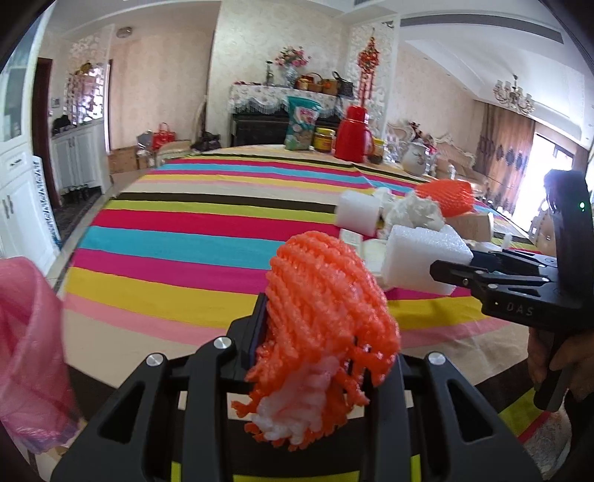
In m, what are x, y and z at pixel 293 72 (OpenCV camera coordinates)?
(-0.027, -2.029, 2.158)

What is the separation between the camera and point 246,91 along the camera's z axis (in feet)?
6.562

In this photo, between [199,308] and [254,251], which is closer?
[199,308]

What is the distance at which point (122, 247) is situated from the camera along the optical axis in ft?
0.830

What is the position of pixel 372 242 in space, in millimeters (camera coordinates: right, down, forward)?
(104, -1, 302)

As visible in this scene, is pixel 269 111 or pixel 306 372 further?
pixel 269 111

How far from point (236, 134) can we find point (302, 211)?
6.966 feet

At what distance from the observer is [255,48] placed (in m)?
1.967

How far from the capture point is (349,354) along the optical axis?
0.210ft

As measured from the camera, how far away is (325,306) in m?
0.072

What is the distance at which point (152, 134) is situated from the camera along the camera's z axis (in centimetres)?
296.9

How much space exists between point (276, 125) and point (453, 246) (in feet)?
7.920

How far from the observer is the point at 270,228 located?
0.340m

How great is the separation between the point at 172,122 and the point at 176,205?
385.3 cm

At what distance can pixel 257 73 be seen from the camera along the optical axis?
2.158 m

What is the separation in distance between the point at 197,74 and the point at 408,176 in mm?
3808

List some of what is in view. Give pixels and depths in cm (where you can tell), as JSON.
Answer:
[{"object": "pink bag", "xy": [26, 334]}, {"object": "counter", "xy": [193, 237], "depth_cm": 29.6}]

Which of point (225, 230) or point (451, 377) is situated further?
point (225, 230)
